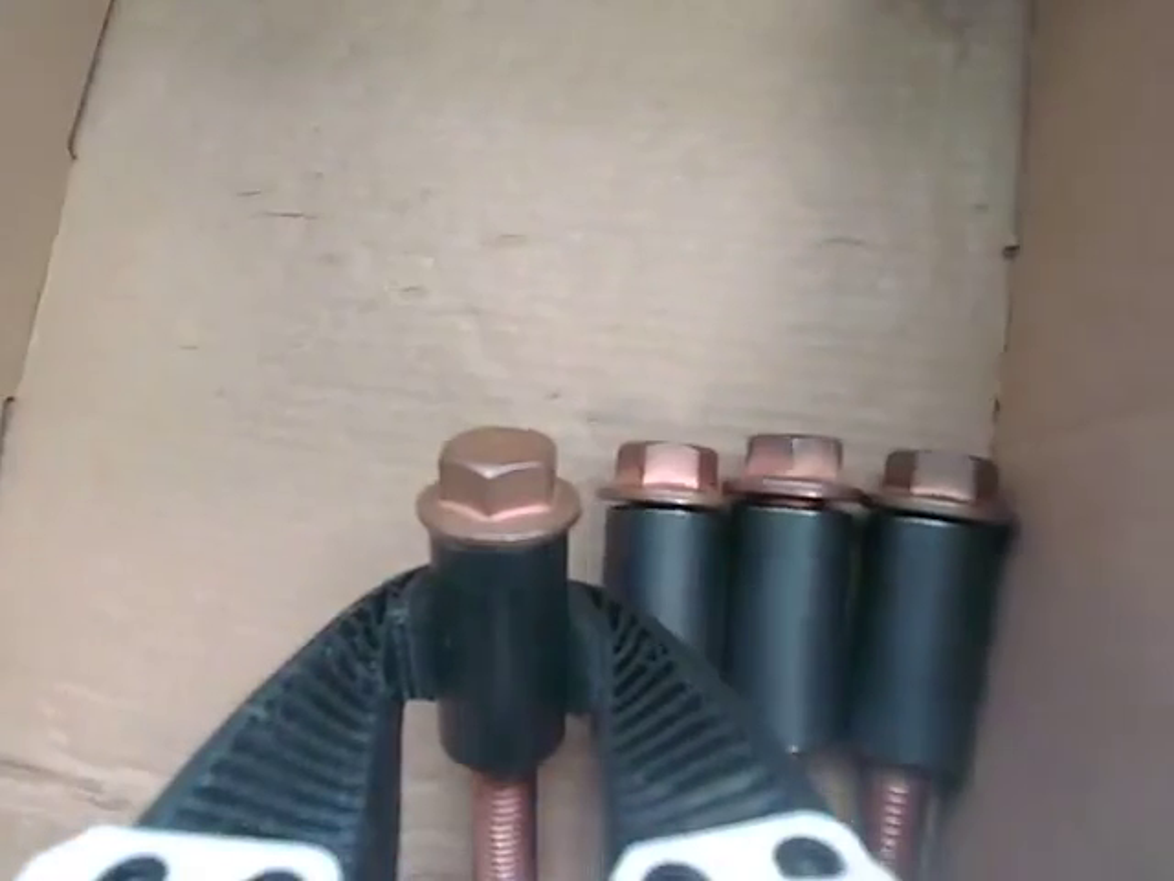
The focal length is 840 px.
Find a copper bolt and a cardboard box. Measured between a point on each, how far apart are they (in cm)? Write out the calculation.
Copper bolt: pixel (657, 472), depth ≈ 13.2 cm
Cardboard box: pixel (360, 230), depth ≈ 16.8 cm
Gap across the image ≈ 7.3 cm
Depth gap = 16.8 - 13.2 = 3.6 cm
Straight-line distance = √(gap across the image² + depth gap²) = √(7.3² + 3.6²) = 8.1 cm
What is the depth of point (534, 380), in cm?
15.8
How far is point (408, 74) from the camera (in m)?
0.171
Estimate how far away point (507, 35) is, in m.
0.168
